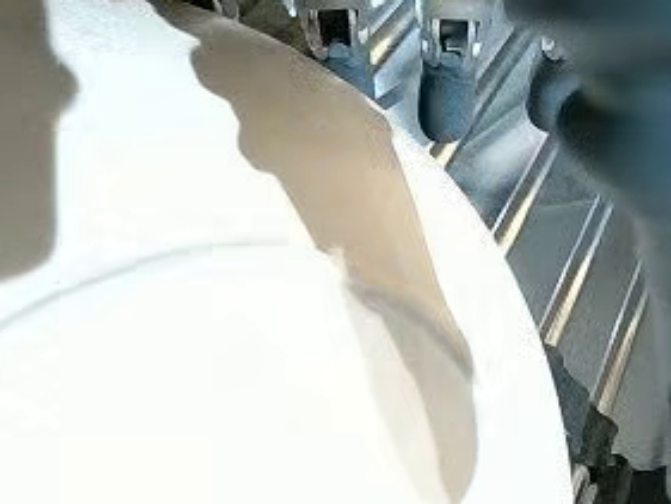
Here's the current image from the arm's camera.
<question>Report the depth value at point (20, 464). (in centimetres) No need to be exact.</question>
<answer>approximately 8cm</answer>
<question>Is the camera closer to point (571, 123) than to point (158, 168)? Yes or no?</question>
<answer>yes</answer>
<question>For the log: distance between point (29, 431) and point (139, 70)? (in centimetres) No need to be exact.</question>
<answer>approximately 5cm</answer>
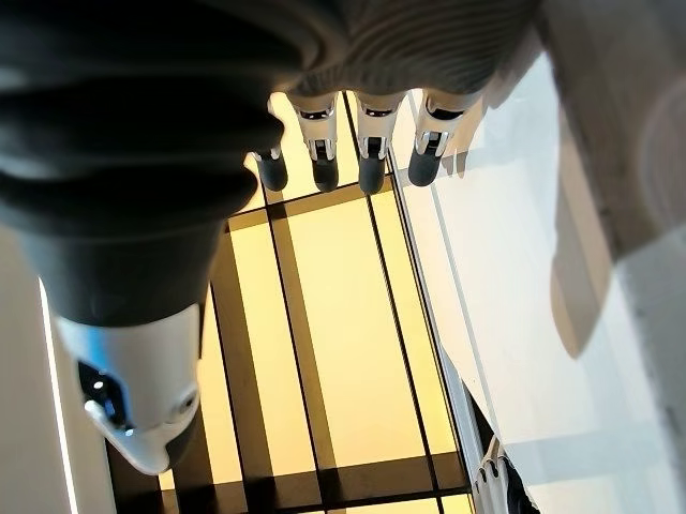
<question>Report the depth value at point (101, 262). (in centimetres) No need to be exact.</question>
<answer>approximately 6cm</answer>
<question>Is the camera closer to point (525, 177) than to point (470, 183)? Yes or no?</question>
<answer>yes</answer>
<question>For the log: distance between point (671, 116) and point (98, 374)? (in centimetres) No need to be exact.</question>
<answer>approximately 12cm</answer>
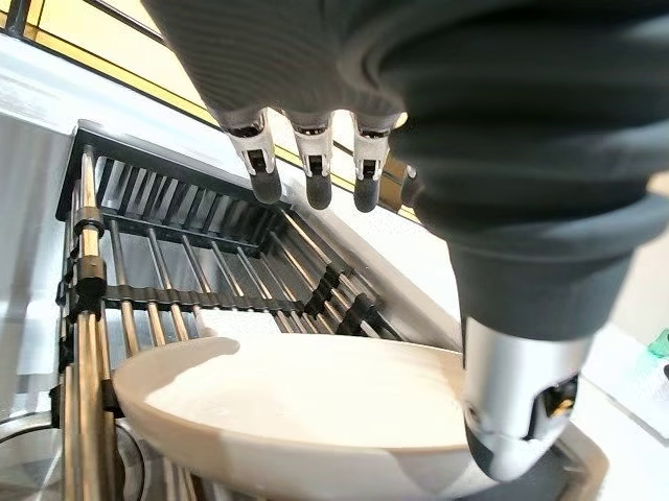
<question>Report the depth value at point (539, 375). (in centimetres) No need to be exact.</question>
<answer>approximately 6cm</answer>
<question>Is the camera closer to point (560, 420) than to point (17, 348)? Yes or no?</question>
<answer>yes</answer>
<question>For the log: distance between point (293, 468) and point (17, 348)? (in centimetres) No need to be exact.</question>
<answer>approximately 43cm</answer>
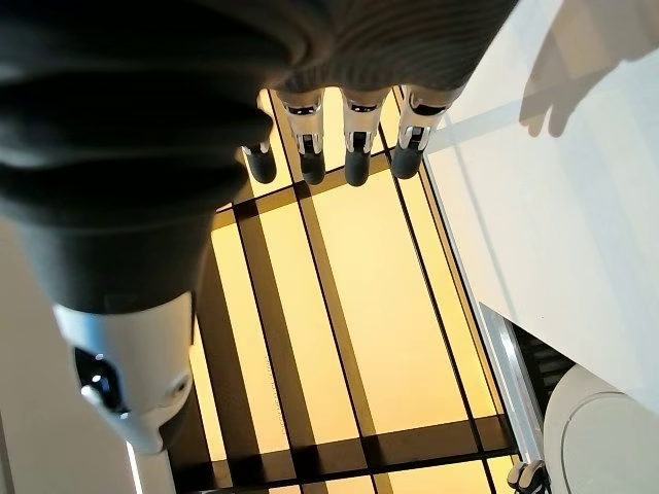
<question>Report the depth value at point (78, 328). (in centimetres) No need to be exact.</question>
<answer>approximately 6cm</answer>
<question>Is the camera closer to point (635, 324) than to point (148, 318)? Yes or no?</question>
<answer>no</answer>
<question>For the log: distance between point (582, 122) and point (635, 324)? (in centimetres) No need to be exact.</question>
<answer>approximately 10cm</answer>
